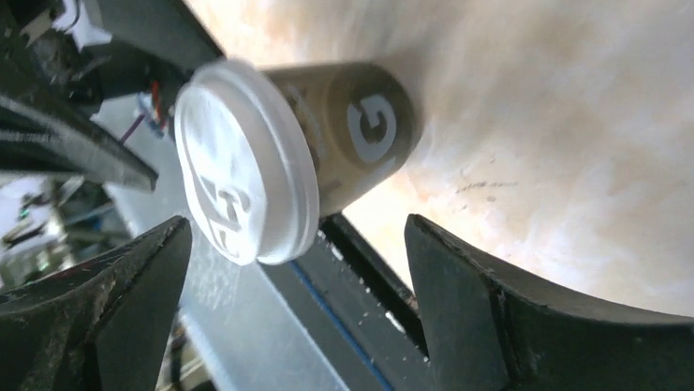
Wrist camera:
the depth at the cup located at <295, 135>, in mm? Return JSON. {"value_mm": 143}
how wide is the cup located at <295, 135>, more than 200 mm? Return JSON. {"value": false}
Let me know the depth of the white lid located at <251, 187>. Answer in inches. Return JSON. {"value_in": 6}
